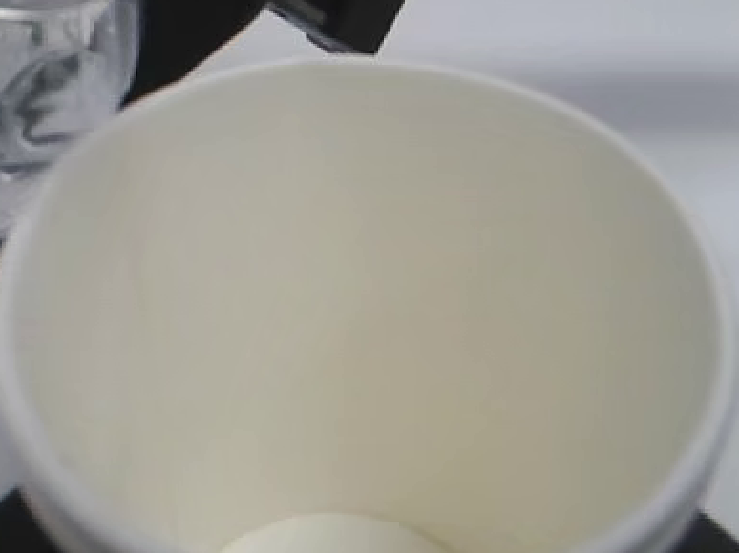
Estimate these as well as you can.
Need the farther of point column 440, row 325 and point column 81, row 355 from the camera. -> point column 440, row 325
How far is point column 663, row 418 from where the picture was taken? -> approximately 9.3 cm
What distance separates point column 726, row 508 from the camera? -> approximately 23.2 cm
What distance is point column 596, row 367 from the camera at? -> approximately 10.8 cm
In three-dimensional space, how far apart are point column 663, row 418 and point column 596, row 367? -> approximately 1.6 cm
